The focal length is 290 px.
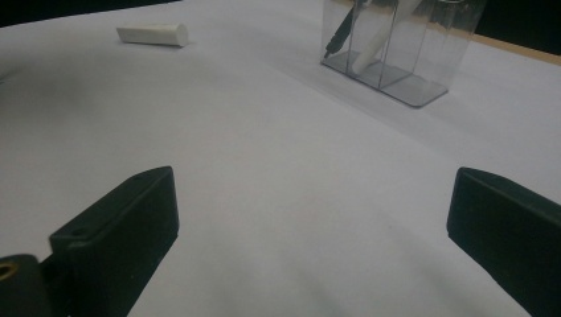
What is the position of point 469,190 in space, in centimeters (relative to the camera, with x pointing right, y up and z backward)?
(5.3, -0.9, -8.0)

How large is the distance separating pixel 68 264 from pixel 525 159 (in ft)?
0.856

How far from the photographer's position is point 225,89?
27.7 cm

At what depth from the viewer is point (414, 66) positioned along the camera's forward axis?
23.1cm

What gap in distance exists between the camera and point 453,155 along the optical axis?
8.08 inches

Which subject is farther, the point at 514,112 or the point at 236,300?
the point at 514,112

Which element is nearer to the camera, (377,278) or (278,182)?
(377,278)

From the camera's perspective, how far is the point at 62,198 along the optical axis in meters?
0.171

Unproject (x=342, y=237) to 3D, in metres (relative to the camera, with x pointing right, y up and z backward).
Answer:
(0.033, -0.042, -0.154)

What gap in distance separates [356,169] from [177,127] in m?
0.141

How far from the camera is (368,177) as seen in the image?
7.40 inches

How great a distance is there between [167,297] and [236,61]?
0.865 ft

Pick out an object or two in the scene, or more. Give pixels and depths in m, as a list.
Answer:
- white cylindrical cap [155, 35]: 0.353 m

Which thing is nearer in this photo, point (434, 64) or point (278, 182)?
point (278, 182)

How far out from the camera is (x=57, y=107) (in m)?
0.248

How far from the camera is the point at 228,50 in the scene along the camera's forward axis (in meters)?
0.350

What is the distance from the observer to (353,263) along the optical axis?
14.2 centimetres

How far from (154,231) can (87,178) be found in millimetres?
144
